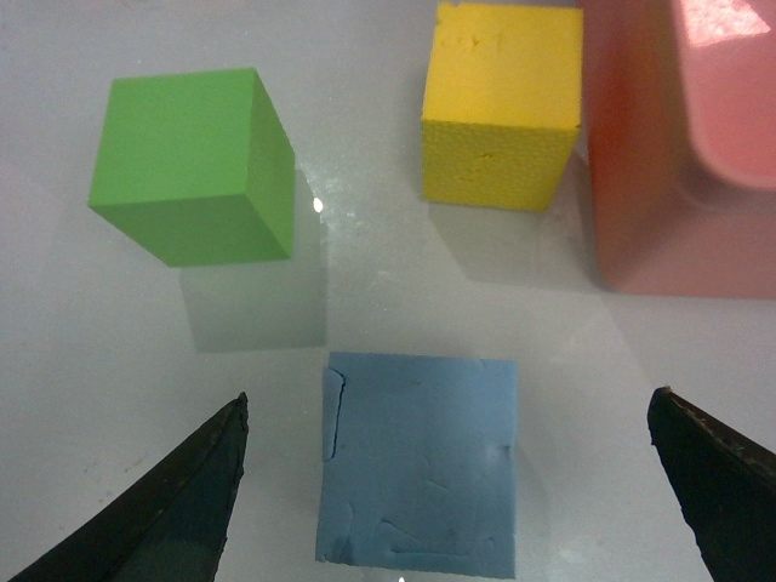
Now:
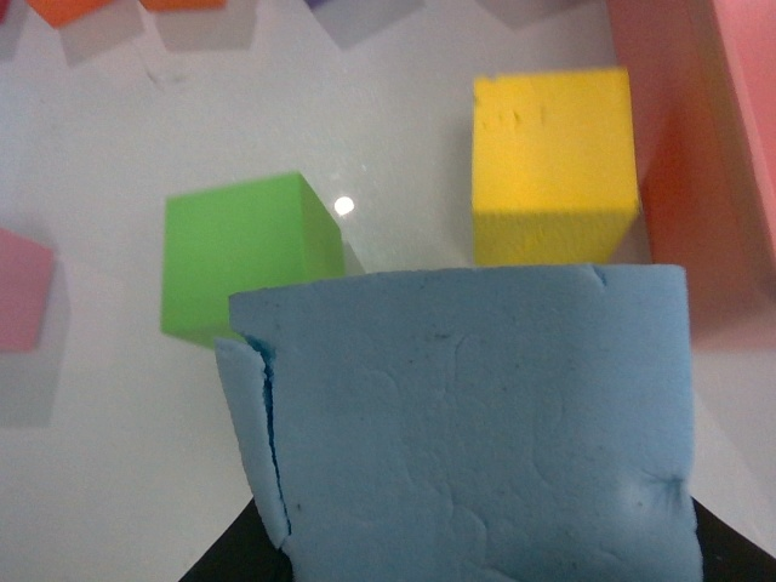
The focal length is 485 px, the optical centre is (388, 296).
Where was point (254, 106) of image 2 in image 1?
[220, 31]
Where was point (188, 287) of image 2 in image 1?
[124, 169]
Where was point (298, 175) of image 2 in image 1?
[254, 72]
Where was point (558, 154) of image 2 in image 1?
[510, 77]
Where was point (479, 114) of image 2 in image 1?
[439, 34]
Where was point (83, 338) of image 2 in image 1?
[6, 240]
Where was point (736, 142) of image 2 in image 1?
[669, 48]
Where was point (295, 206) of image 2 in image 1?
[246, 101]
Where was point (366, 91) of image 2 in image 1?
[336, 30]
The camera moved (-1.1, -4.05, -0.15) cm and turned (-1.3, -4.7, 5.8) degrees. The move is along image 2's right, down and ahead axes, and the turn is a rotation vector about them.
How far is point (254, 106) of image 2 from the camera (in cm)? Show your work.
Same point in image 1: (220, 31)
Lens distortion: small
Corrected for the turn = (220, 31) rotated by (1.3, 4.7, -5.8) degrees = (236, 40)
Shift in y = 40 − 106 = -66 px
Pixels from centre = 40 − 296 = -256 px
Depth = (focal length × move down − pixels from centre × move ahead) ÷ shift = (485 × (-4.05) − (-256) × (-0.15)) ÷ (-66) = (-1964.25 − 38.4) ÷ (-66) = -2002.65 ÷ (-66) = 30.3 cm
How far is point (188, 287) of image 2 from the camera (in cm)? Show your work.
Same point in image 1: (124, 169)
Lens distortion: small
Corrected for the turn = (124, 169) rotated by (1.3, 4.7, -5.8) degrees = (161, 187)
Shift in y = 187 − 287 = -100 px
Pixels from centre = 187 − 296 = -109 px
Depth = (focal length × move down − pixels from centre × move ahead) ÷ shift = (485 × (-4.05) − (-109) × (-0.15)) ÷ (-100) = (-1964.25 − 16.35) ÷ (-100) = -1980.6 ÷ (-100) = 19.8 cm
